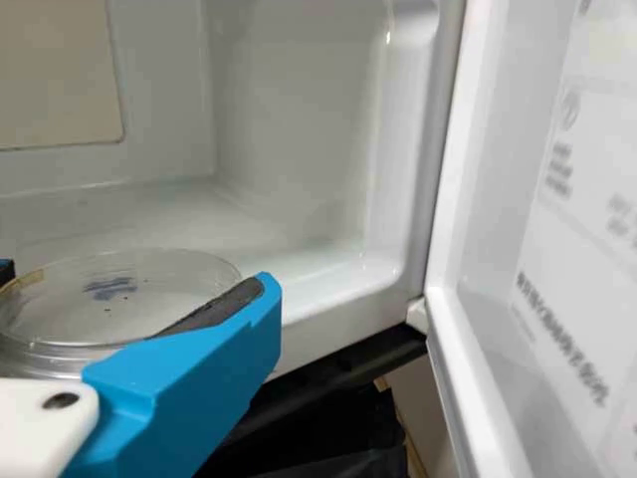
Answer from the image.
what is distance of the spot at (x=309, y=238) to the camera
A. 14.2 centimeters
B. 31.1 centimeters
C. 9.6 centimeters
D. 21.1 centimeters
B
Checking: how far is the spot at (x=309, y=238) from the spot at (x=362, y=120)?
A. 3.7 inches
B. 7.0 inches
A
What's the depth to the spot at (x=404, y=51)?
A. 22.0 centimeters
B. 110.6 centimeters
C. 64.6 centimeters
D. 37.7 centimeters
A
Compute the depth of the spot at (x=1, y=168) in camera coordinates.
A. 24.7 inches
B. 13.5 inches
B
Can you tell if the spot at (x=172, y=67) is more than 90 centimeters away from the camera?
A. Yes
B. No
B
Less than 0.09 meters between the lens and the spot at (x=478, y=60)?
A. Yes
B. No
B
